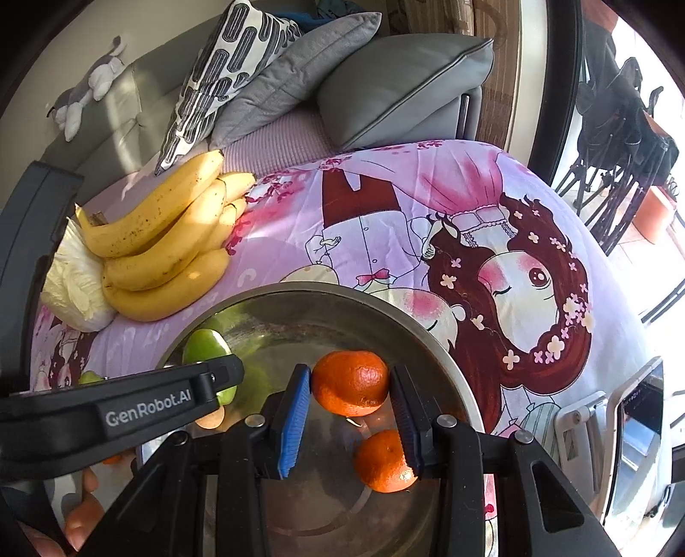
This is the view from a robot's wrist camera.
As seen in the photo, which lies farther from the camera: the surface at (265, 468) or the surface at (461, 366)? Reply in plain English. My answer is the surface at (461, 366).
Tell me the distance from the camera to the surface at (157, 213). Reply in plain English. The camera is 185 millimeters from the surface at (157, 213).
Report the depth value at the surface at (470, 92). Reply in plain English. Close to 285 millimeters.
